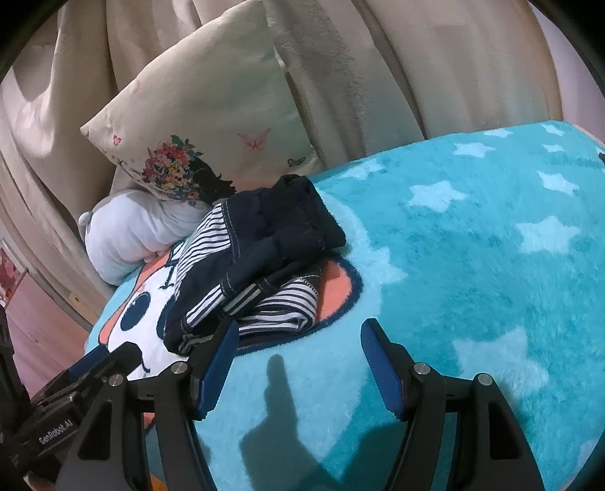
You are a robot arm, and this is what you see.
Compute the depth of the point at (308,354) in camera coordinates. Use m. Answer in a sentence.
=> The camera is separated from the point at (308,354) by 0.142 m.
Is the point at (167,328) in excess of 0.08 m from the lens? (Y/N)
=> Y.
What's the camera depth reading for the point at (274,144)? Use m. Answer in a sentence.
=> The camera sees the point at (274,144) at a depth of 0.289 m.
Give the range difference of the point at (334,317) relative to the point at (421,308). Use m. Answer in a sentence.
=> The range offset of the point at (334,317) beyond the point at (421,308) is 0.029 m.
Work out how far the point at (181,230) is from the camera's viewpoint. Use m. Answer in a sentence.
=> The point at (181,230) is at a depth of 0.409 m.
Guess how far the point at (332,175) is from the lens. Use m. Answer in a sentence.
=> The distance between the lens and the point at (332,175) is 0.308 m.
